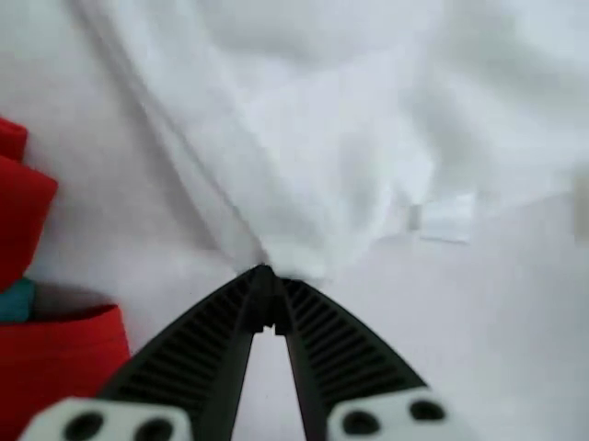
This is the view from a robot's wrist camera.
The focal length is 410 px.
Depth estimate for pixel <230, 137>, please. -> 4.7 inches
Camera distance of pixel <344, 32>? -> 4.3 inches
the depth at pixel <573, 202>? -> 5.2 inches
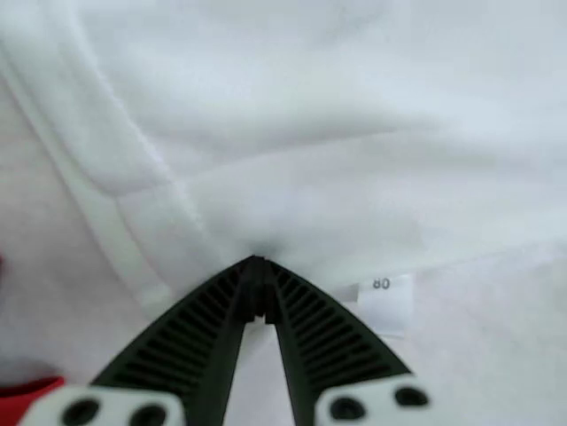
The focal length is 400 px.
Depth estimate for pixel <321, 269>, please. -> 5.6 inches
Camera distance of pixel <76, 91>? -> 4.2 inches
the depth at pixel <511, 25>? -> 4.0 inches
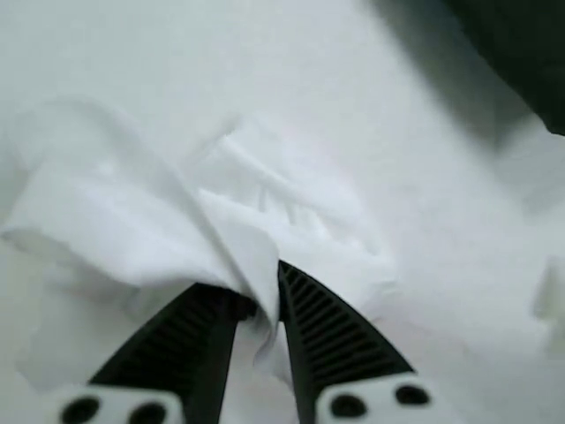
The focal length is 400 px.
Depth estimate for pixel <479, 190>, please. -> 7.8 inches
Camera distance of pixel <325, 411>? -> 3.1 inches
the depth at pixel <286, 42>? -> 8.0 inches
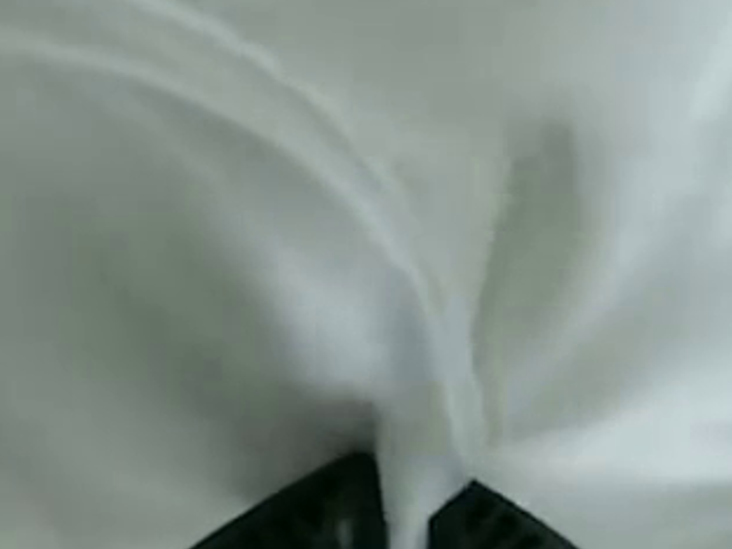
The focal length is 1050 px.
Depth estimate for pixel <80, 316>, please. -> 4.6 inches
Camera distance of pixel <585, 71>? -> 3.8 inches
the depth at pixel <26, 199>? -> 4.3 inches
